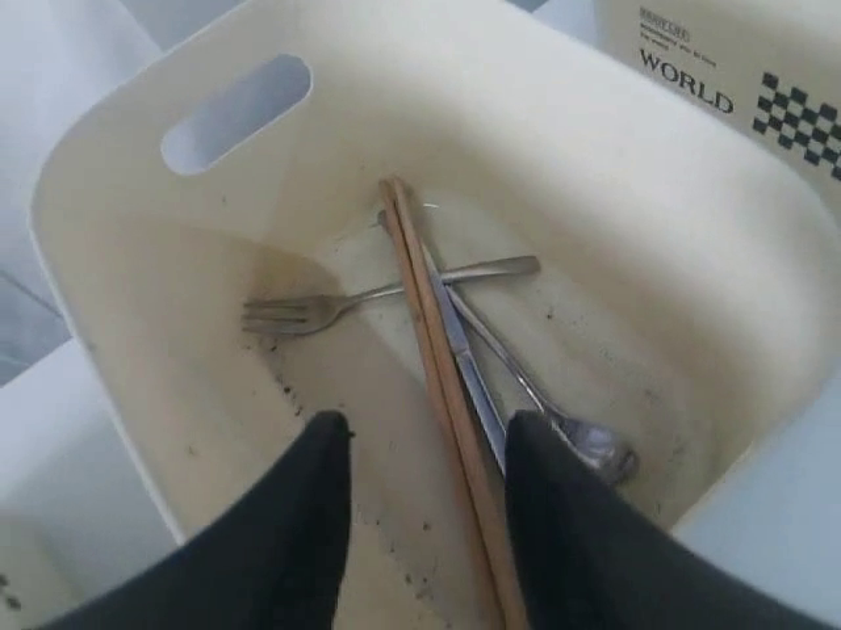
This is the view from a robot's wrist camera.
Prompt: From the wrist camera, does the knife at <464, 355> show up left or right of the gripper?
Response: Right.

Prompt: From the wrist camera, does the steel fork at <317, 313> show up left or right of the gripper?
Response: Left.

Prompt: From the wrist camera, does the spoon at <597, 452> show up left or right of the gripper?
Response: Right.

Prompt: Suppose you drive the end effector forward by 50 cm. Would you still come up short of the wooden chopsticks at <423, 316>? Reply YES or NO.
Response: NO.

